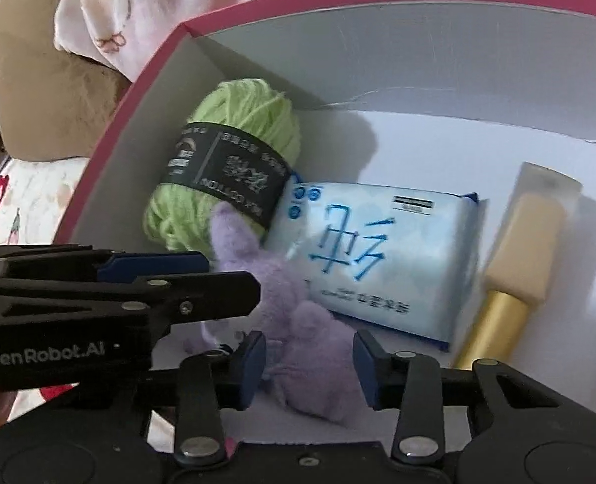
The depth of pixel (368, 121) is 244 millimetres.
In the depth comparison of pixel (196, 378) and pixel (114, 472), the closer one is pixel (114, 472).
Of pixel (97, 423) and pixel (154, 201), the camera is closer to pixel (97, 423).
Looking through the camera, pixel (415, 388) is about 77 millimetres away.
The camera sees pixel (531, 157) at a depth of 182 millimetres.
